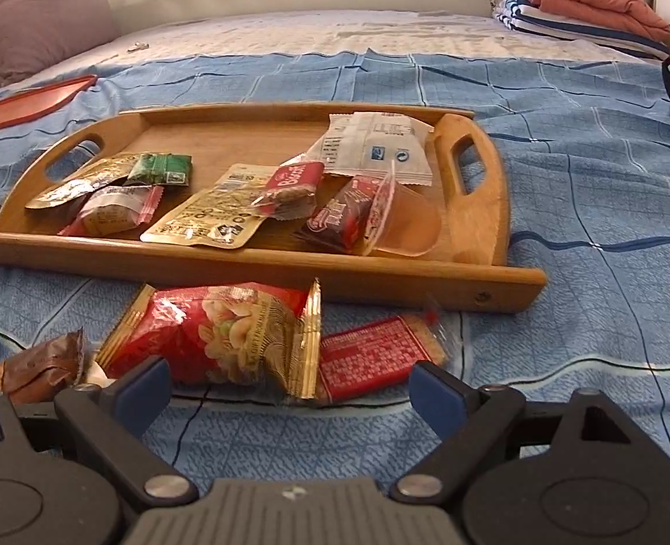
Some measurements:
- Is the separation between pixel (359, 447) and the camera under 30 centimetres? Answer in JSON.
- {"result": true}
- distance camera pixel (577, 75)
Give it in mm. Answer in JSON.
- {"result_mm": 587}
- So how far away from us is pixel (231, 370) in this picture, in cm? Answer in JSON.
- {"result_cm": 15.9}
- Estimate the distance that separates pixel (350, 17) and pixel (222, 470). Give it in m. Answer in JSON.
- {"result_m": 1.369}
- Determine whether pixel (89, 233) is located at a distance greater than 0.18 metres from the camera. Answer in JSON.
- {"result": true}
